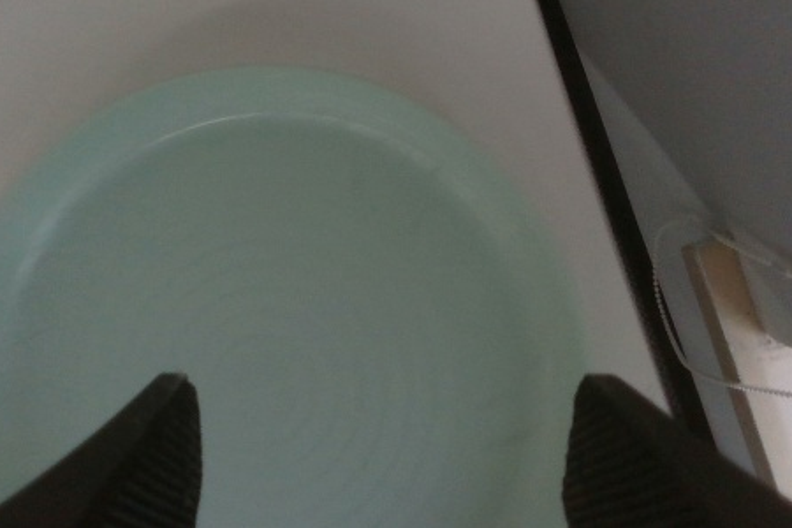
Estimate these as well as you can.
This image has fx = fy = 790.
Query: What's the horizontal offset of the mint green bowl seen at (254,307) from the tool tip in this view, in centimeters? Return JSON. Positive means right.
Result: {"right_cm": -3.2}
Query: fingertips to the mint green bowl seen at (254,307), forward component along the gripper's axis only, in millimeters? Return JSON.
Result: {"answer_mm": 113}
